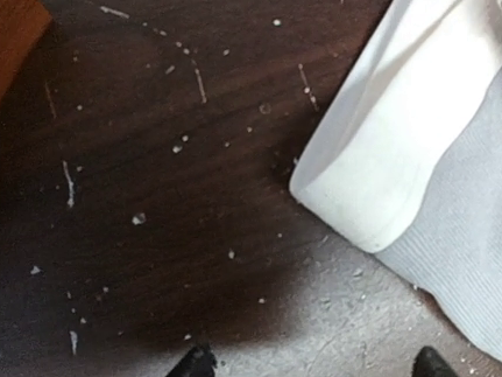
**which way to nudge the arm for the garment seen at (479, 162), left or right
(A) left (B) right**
(B) right

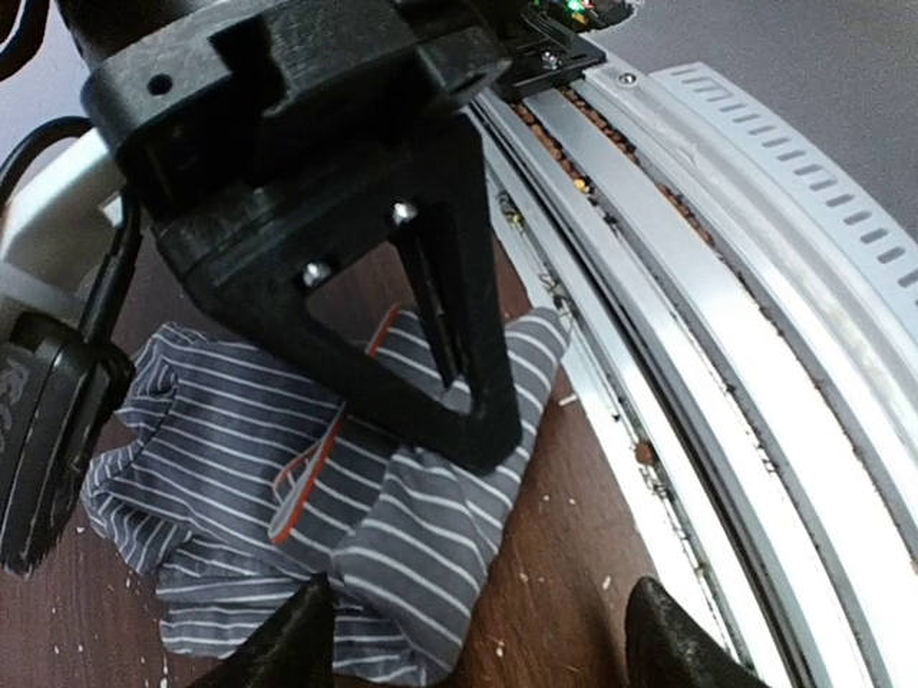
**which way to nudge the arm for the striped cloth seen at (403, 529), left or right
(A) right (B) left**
(B) left

